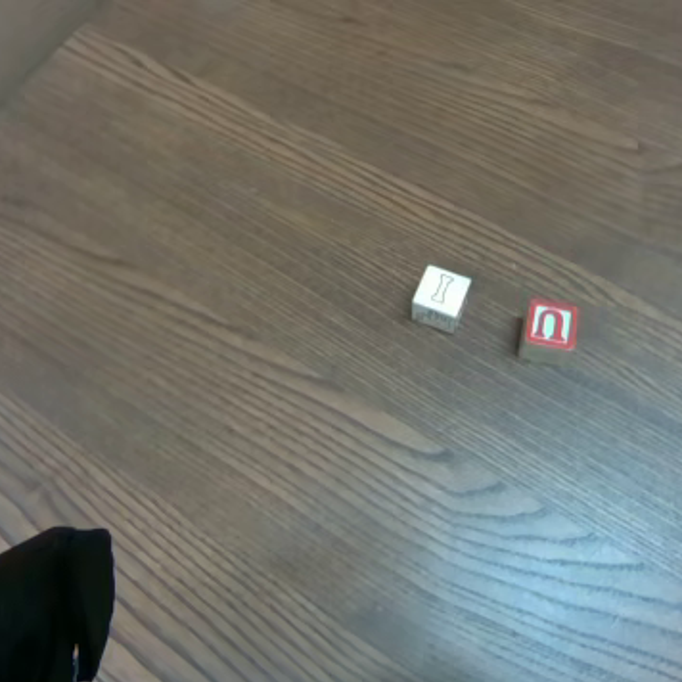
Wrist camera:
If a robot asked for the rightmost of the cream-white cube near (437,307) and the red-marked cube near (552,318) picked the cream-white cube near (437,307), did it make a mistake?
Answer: yes
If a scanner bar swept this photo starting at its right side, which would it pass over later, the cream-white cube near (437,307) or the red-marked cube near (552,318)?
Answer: the cream-white cube
